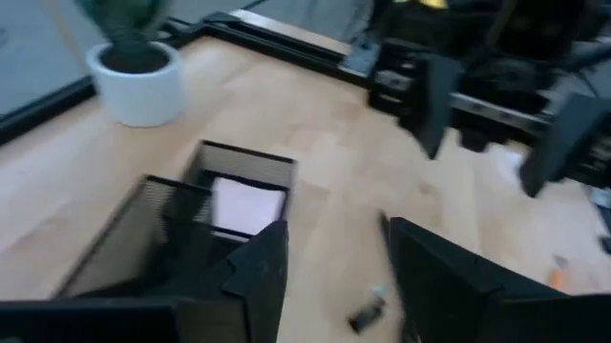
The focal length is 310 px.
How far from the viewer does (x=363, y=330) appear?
26.7cm

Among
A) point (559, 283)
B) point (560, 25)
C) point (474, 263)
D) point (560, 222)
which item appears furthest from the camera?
point (560, 222)

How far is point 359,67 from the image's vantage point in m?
0.584

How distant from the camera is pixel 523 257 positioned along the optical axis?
1.176ft

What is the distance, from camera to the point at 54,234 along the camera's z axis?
10.83 inches

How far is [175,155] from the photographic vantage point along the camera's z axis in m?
0.371

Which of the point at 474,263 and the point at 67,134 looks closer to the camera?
the point at 474,263

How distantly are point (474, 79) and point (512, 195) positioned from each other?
29.3 centimetres

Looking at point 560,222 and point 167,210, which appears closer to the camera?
point 167,210

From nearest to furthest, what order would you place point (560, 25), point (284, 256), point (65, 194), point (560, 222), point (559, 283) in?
point (284, 256) < point (560, 25) < point (65, 194) < point (559, 283) < point (560, 222)

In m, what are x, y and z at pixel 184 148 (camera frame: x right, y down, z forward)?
(-0.153, -0.033, 0.383)

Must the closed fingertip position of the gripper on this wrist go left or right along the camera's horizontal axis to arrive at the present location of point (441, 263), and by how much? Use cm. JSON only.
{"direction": "right", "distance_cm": 2.1}

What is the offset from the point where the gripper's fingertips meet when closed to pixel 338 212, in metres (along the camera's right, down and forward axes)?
(0.025, 0.025, 0.246)

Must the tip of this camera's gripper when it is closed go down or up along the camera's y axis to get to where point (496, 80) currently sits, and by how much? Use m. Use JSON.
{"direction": "up", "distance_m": 0.085}

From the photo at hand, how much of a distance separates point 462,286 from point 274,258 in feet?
0.144

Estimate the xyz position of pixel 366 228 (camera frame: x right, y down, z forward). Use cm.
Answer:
(6.5, 6.0, 34.7)

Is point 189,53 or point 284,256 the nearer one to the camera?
point 284,256

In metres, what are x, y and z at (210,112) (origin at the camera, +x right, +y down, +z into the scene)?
(-0.140, -0.089, 0.443)

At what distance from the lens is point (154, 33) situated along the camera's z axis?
13.96 inches

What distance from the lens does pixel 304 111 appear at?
486mm

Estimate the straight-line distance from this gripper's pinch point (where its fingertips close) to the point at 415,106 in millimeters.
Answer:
151

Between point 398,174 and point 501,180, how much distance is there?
16.8cm

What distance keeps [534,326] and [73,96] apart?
49.8 cm

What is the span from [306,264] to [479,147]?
185 mm

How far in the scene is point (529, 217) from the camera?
0.409 metres

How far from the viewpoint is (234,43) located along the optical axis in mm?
609

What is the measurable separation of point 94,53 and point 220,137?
171 millimetres
